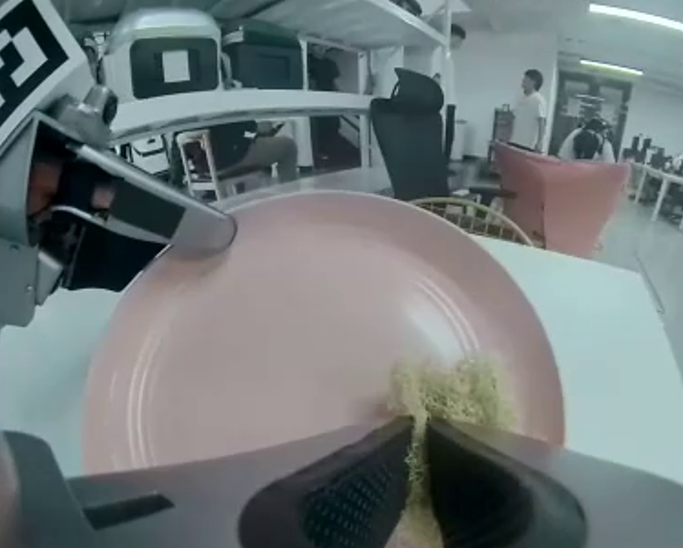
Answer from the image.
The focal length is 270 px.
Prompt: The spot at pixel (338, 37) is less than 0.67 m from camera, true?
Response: no

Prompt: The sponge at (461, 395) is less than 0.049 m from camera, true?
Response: no

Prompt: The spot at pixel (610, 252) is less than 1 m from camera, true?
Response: no

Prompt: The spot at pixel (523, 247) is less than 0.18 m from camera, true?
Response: no

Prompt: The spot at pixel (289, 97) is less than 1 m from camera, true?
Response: yes

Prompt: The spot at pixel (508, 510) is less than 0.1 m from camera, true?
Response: yes

